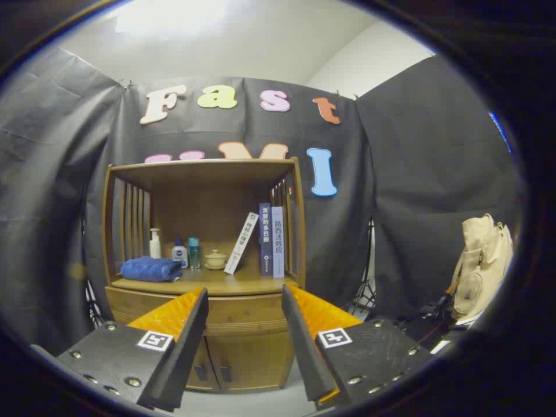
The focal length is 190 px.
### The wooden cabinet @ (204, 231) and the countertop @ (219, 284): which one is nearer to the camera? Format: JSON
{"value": "countertop"}

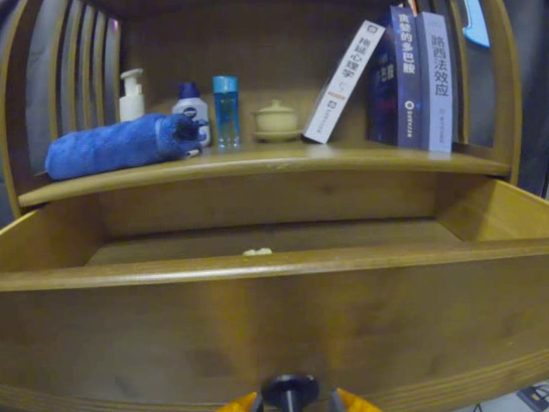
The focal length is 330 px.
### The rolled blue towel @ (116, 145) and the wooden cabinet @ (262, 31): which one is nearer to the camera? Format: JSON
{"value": "rolled blue towel"}

